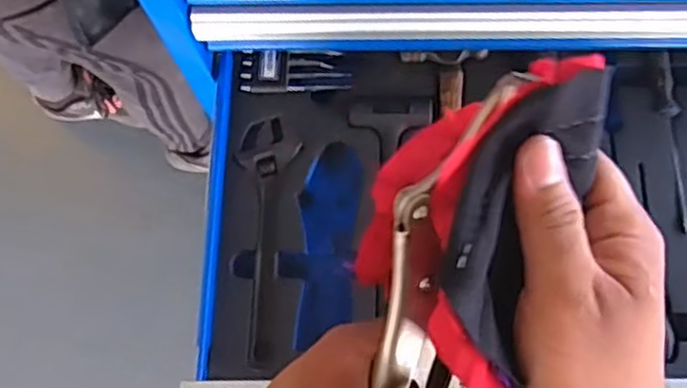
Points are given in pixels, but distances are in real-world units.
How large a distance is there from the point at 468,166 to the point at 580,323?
68 mm

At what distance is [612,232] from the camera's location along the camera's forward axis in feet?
0.86

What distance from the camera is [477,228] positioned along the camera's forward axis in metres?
0.25

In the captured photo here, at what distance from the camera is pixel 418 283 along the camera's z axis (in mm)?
271

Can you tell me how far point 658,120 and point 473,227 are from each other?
558 millimetres

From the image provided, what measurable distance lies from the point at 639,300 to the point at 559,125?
0.230 ft

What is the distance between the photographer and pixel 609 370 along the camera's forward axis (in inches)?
9.71

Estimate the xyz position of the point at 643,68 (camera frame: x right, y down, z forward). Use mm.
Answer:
(322, -134, 729)

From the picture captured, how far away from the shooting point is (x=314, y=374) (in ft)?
0.94

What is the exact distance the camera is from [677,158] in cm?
70.3

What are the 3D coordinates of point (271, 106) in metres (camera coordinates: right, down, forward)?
(-0.076, -0.093, 0.750)

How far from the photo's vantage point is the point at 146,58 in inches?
37.94

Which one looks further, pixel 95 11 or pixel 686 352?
pixel 95 11

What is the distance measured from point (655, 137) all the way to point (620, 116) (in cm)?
4.2

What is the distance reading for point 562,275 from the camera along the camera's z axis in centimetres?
24.6

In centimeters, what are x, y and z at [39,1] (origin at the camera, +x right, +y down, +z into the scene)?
(-33.2, -21.1, 78.5)

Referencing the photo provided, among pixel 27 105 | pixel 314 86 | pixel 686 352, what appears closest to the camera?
pixel 686 352

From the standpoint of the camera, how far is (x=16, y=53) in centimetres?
133.2

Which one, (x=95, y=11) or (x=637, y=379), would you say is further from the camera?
(x=95, y=11)

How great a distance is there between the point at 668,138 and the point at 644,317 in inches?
20.69

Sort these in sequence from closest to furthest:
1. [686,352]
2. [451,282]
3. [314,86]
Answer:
[451,282] < [686,352] < [314,86]

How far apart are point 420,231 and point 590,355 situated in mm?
76

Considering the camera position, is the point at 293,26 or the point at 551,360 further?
the point at 293,26
